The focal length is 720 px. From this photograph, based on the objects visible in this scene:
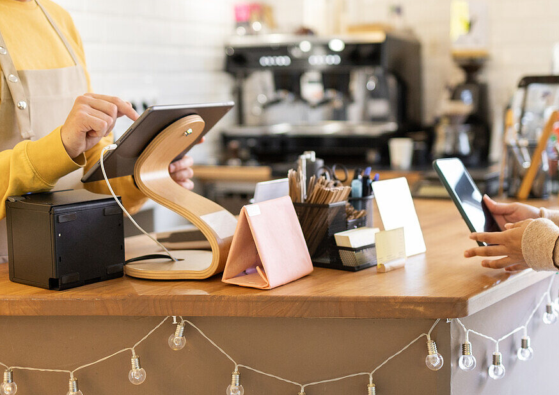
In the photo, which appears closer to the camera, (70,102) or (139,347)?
(139,347)

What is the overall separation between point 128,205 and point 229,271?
62cm

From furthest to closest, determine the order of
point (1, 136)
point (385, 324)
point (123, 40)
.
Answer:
point (123, 40)
point (1, 136)
point (385, 324)

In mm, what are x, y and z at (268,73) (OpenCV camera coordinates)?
(-72, -841, 4874)

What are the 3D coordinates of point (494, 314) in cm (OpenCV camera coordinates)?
(48, 26, 161)

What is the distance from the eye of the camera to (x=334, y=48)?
14.5ft

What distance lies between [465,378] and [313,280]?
37 centimetres

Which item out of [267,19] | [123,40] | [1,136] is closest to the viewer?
[1,136]

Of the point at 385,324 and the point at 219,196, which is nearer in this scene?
the point at 385,324

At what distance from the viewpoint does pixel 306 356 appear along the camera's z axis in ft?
4.80

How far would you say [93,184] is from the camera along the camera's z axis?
199 centimetres

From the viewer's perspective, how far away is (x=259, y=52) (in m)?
4.69

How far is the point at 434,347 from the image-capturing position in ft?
4.54

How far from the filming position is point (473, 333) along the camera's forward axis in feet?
5.01

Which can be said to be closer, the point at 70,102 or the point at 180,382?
the point at 180,382

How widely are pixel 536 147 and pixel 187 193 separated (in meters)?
1.70

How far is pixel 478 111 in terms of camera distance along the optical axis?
456 centimetres

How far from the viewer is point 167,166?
1689mm

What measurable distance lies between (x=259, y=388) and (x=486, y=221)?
0.76m

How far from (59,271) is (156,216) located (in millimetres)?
2517

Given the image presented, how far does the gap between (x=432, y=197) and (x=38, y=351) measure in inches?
76.1

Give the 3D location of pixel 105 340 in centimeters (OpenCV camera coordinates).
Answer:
(-37, 30, 150)

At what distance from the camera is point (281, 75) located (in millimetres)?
4884
